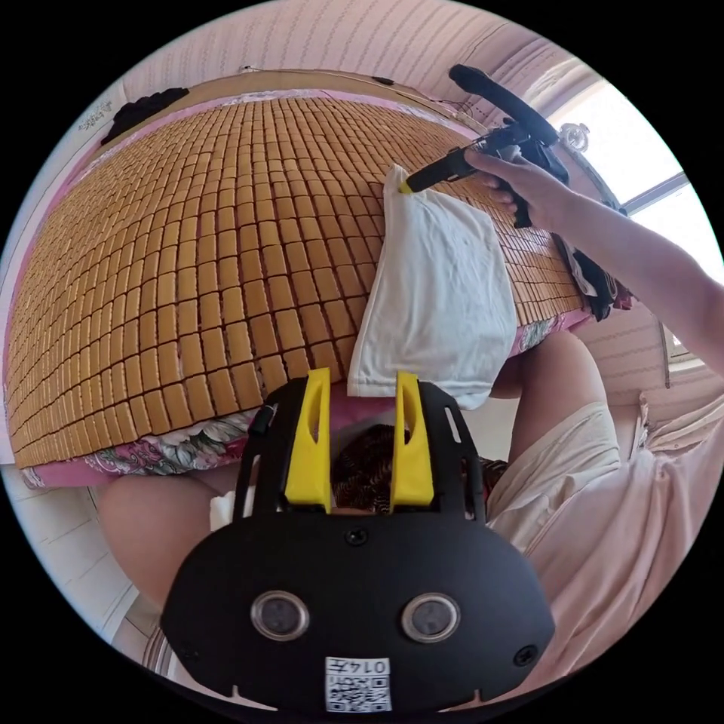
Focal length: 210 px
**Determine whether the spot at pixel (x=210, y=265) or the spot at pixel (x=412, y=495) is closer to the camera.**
spot at pixel (x=412, y=495)

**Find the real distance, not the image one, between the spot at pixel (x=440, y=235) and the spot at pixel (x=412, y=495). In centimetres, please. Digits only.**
34.1

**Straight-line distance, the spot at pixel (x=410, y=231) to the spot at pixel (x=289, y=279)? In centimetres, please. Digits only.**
18.5

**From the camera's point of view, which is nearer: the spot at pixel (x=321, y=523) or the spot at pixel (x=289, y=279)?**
spot at pixel (x=321, y=523)

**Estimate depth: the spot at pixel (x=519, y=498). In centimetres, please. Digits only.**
20.7

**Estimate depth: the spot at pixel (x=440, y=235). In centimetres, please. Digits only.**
27.7

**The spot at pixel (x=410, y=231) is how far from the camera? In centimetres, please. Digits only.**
26.2

